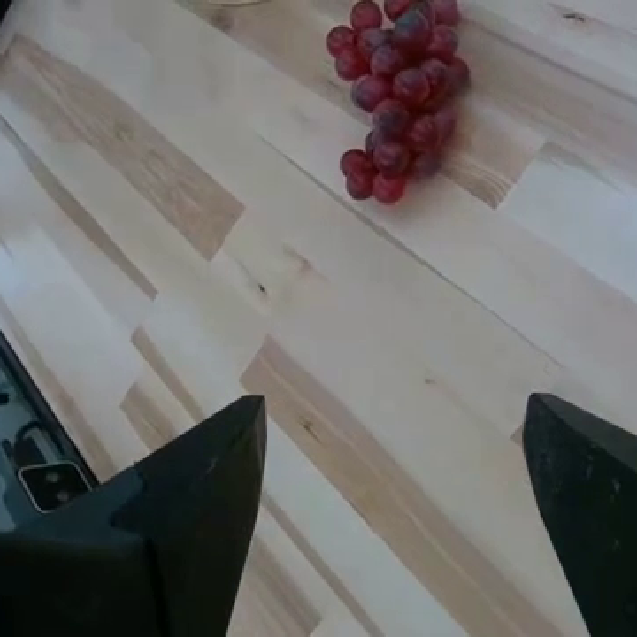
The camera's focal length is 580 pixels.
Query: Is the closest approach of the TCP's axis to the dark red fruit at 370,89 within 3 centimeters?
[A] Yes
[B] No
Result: B
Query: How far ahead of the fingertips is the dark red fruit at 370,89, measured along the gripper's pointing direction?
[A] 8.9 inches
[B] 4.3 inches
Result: A
